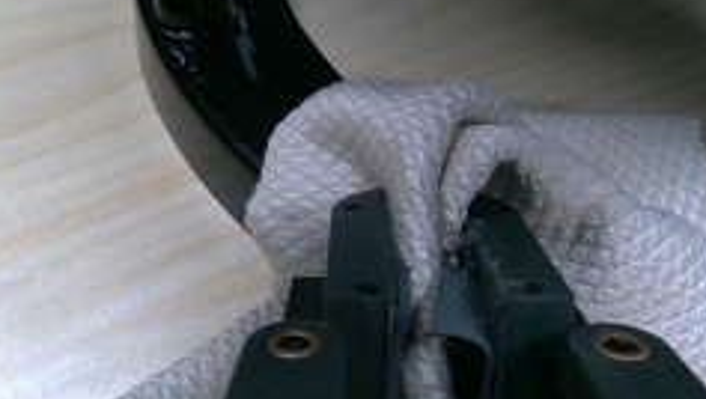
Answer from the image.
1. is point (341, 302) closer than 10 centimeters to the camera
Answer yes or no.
Yes
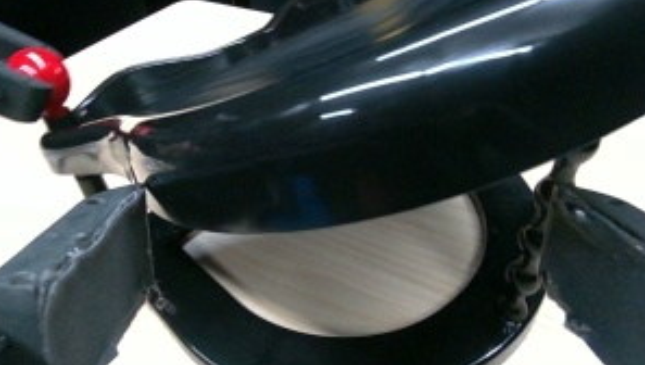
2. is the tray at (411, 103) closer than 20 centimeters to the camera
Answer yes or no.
Yes
